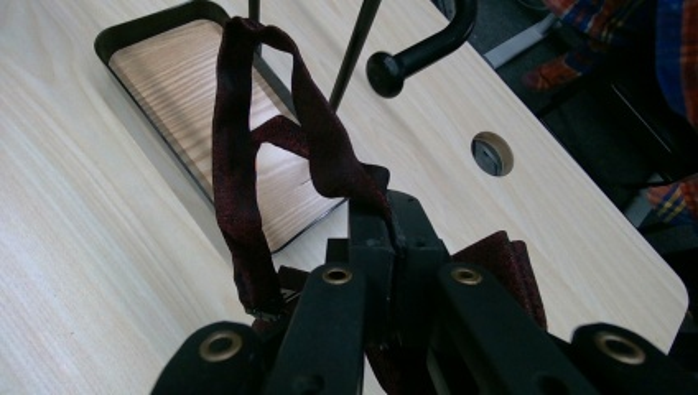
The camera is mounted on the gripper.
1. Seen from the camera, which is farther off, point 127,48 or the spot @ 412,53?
point 127,48
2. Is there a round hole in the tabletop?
Yes, there is a round hole in the tabletop.
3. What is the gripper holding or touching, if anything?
The gripper is holding a looped, dark red fabric item.
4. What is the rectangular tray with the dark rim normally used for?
It is normally used for holding or carrying small items.
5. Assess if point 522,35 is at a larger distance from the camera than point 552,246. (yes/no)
yes
